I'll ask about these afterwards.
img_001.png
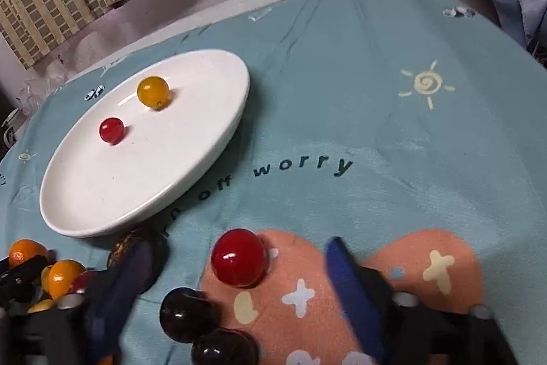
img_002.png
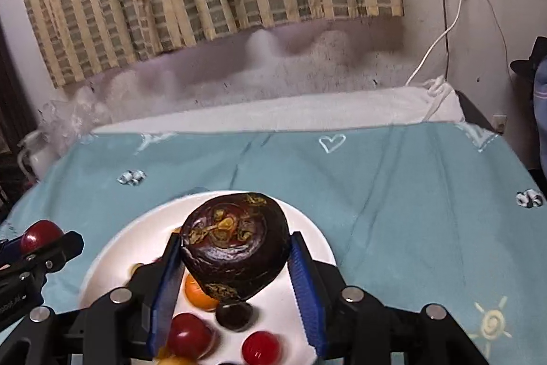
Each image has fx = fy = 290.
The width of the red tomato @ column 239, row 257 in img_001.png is 3.2 cm.
